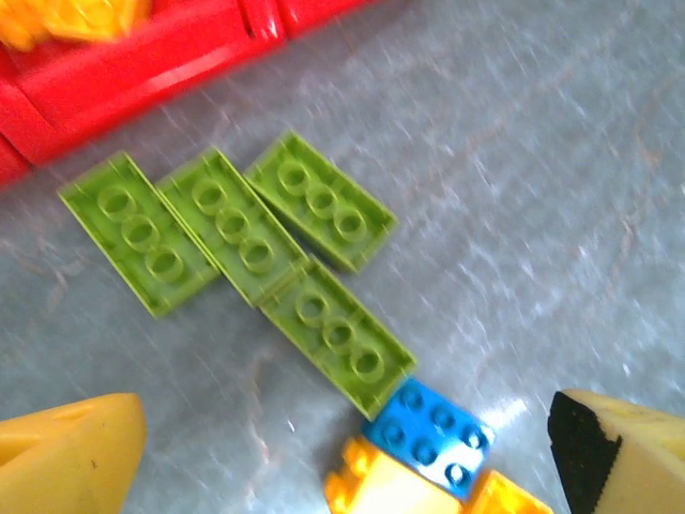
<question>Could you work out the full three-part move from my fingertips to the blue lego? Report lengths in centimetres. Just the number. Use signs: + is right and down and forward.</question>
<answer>(+3.7, +7.2, +5.8)</answer>
